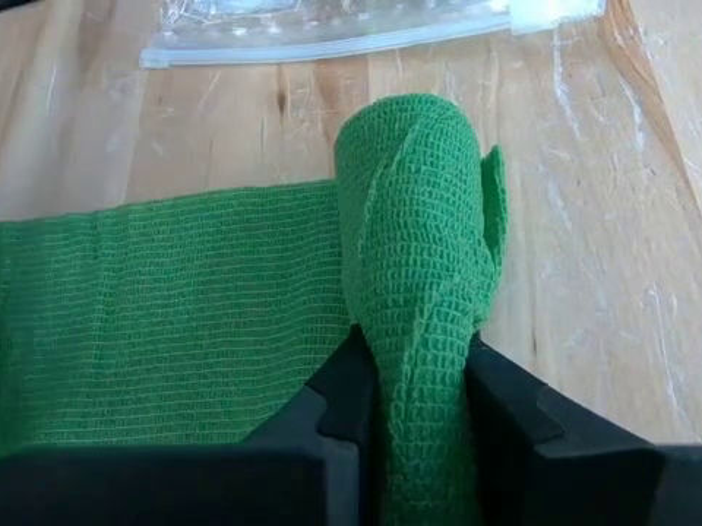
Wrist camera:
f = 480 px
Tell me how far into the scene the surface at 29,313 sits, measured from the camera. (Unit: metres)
About 0.15 m

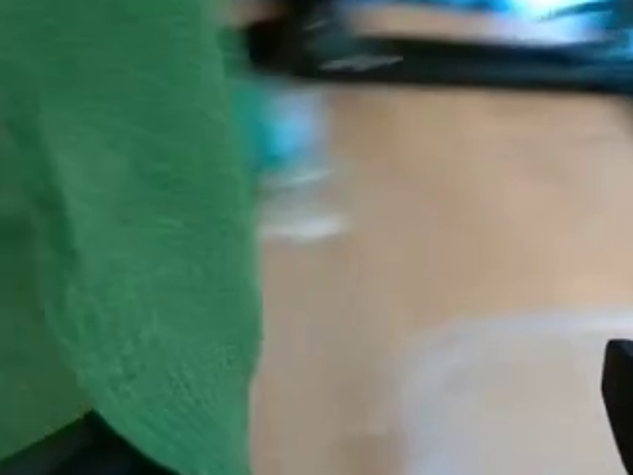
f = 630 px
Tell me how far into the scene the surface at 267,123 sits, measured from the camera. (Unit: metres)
About 0.47 m

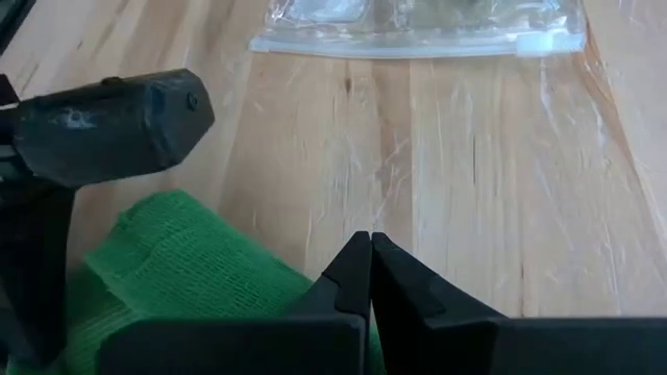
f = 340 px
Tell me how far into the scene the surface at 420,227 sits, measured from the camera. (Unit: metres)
About 0.14 m

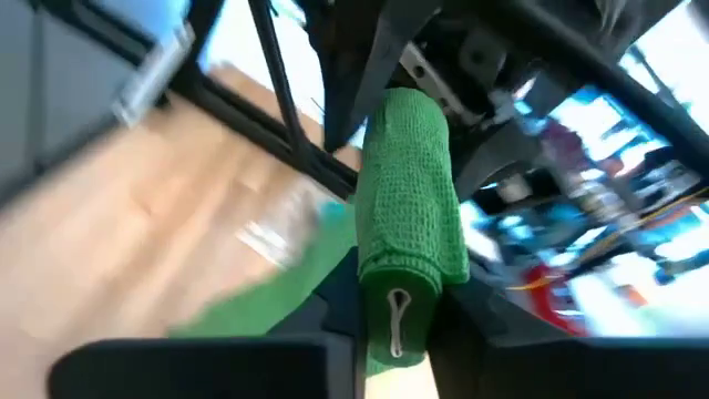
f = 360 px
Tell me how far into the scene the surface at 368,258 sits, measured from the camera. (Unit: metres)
About 0.08 m

